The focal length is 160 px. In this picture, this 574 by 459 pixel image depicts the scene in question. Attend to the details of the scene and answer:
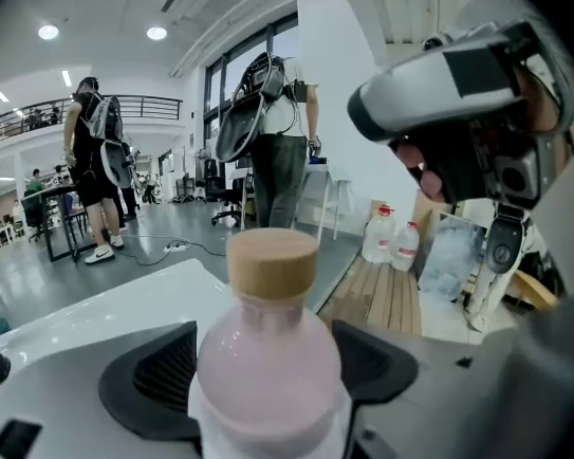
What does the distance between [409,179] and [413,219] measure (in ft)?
1.692

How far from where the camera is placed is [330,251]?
1.633 metres

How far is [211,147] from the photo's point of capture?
13.901ft

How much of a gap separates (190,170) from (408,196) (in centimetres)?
549.1

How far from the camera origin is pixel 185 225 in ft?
6.829

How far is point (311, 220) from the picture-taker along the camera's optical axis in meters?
2.568

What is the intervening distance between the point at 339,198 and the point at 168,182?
5.880 metres

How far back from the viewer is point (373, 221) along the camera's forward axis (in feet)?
5.082

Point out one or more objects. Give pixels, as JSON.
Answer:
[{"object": "bottle", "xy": [267, 365]}]

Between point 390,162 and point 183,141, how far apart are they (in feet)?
19.689

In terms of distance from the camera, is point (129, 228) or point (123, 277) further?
point (129, 228)

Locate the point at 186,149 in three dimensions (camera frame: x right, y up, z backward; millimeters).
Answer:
(-3272, 2759, -4485)

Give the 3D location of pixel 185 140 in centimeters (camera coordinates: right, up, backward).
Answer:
(-335.2, 313.9, -447.5)

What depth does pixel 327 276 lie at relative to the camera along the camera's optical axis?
1198 mm

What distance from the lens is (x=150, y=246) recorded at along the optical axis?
131.4 cm

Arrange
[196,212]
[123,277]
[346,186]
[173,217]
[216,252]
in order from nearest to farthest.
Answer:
[123,277], [216,252], [346,186], [173,217], [196,212]

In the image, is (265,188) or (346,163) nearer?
(265,188)

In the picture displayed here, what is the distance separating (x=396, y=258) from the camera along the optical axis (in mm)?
1681
